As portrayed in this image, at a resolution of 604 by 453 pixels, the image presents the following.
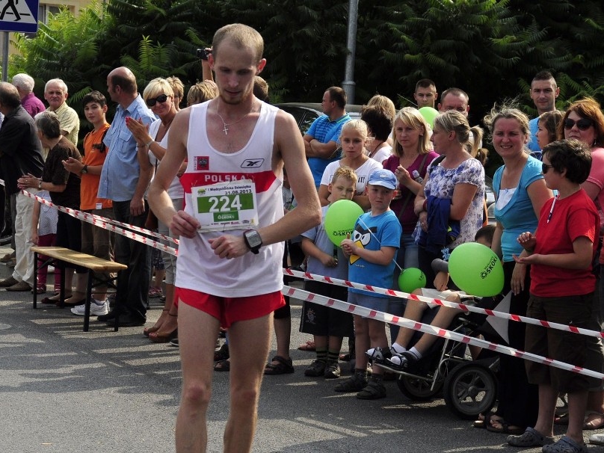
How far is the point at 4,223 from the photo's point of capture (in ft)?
47.3

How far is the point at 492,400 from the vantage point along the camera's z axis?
22.0ft

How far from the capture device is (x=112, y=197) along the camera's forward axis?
9.61 meters

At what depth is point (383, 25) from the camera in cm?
1695

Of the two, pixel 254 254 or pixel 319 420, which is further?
pixel 319 420

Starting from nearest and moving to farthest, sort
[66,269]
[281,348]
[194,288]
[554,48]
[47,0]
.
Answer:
[194,288] < [281,348] < [66,269] < [554,48] < [47,0]

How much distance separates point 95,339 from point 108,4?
1091 cm

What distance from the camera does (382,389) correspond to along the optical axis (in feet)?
23.8

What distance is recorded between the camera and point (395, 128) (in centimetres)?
797

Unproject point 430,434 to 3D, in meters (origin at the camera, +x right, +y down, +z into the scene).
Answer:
(0.82, 1.32, 6.35)

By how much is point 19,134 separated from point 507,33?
8139 mm

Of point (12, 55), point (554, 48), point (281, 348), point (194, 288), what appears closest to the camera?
point (194, 288)

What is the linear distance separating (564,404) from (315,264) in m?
2.20

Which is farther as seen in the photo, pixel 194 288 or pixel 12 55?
pixel 12 55

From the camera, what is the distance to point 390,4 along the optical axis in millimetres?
17636

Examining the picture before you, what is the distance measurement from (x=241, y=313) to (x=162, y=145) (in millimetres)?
4727

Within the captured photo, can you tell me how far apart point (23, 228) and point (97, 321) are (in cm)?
235

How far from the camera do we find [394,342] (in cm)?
711

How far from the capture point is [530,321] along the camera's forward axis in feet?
20.4

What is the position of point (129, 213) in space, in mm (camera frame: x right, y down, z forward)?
(-1653, -126, 9583)

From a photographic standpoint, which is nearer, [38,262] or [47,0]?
[38,262]

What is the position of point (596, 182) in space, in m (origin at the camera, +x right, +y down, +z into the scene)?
(1.92, -0.29, 6.51)

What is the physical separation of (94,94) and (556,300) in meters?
5.94
